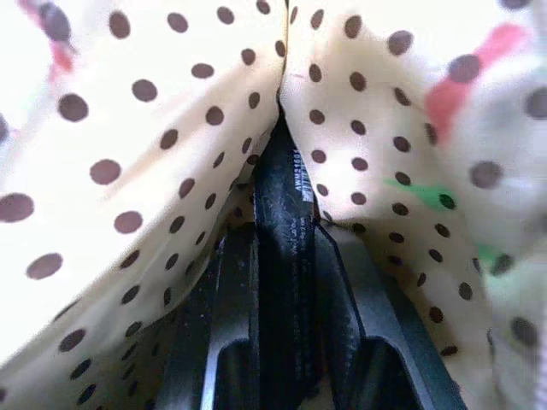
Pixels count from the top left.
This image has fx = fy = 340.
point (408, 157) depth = 0.070 m.
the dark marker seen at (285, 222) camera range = 0.090 m.
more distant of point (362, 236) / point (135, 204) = Point (362, 236).
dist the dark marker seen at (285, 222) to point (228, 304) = 0.032 m.
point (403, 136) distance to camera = 0.068 m.
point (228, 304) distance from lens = 0.064 m.
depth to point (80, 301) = 0.062 m.
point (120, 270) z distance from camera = 0.066 m.
